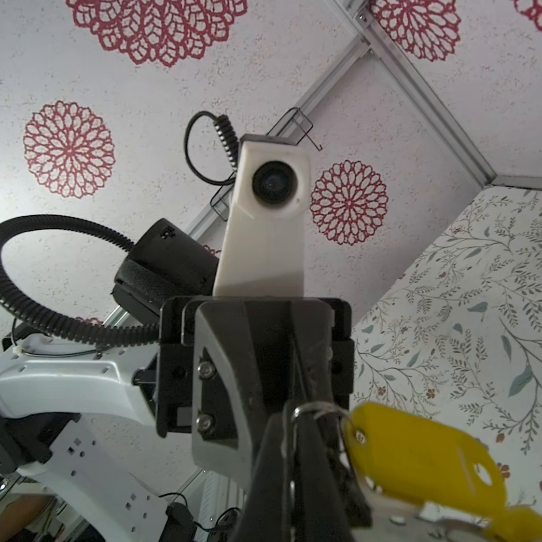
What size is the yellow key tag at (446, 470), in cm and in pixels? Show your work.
Actual span ≈ 4.7 cm
Edges: (345, 438), (504, 488)
Span in pixels = √((504 − 345)² + (488 − 438)²) = 167 px
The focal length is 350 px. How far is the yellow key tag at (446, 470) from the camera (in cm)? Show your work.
Depth = focal length × actual span / span in pixels = 350 × 4.7 / 167 = 9.9 cm
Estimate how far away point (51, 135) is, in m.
0.664
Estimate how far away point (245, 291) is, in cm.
18.8
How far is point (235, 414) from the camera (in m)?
0.110
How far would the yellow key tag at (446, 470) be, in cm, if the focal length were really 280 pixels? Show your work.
Depth = focal length × actual span / span in pixels = 280 × 4.7 / 167 = 7.9 cm
